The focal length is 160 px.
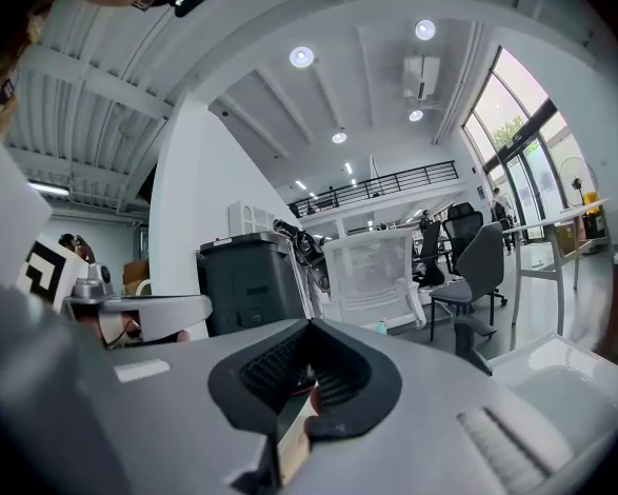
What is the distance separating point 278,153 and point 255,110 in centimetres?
186.4

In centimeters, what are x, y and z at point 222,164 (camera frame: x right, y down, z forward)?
(-145.7, -138.0, 228.5)

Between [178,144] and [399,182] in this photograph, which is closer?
[178,144]

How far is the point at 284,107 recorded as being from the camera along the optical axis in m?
3.785

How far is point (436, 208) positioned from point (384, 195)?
2164mm

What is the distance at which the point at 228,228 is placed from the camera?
220.4 centimetres

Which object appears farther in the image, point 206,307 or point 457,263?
point 457,263

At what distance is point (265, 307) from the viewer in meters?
0.807

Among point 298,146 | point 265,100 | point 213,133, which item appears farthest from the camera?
point 298,146

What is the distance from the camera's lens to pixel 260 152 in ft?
17.172

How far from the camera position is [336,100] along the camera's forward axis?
3.583m

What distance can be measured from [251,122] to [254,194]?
310.2cm

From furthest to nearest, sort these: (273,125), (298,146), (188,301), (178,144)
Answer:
(298,146) → (273,125) → (178,144) → (188,301)

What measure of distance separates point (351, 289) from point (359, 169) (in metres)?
5.864

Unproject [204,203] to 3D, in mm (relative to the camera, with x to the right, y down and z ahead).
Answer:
(-1383, -569, 1839)

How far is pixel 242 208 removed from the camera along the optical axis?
2236mm

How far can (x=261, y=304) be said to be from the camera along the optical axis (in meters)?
0.809

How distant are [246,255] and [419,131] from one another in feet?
21.941

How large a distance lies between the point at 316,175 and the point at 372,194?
7.339 ft

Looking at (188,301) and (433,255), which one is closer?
(188,301)

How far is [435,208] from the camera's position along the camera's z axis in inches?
185.39

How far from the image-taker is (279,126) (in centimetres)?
442.1

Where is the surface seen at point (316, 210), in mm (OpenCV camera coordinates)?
(294, -1492, 6205)
